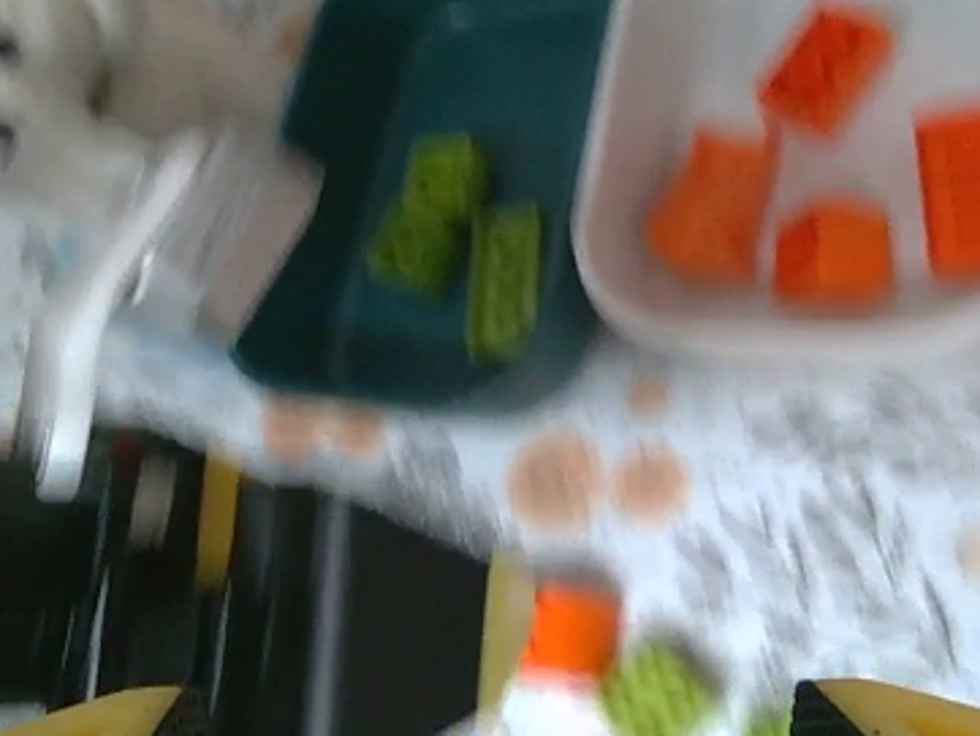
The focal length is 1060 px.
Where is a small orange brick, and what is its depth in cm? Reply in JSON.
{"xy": [834, 61], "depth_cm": 41.9}
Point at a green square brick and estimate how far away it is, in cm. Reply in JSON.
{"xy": [658, 699], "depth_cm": 36.5}
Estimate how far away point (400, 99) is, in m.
0.548
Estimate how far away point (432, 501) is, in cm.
46.2
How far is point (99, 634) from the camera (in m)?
0.180
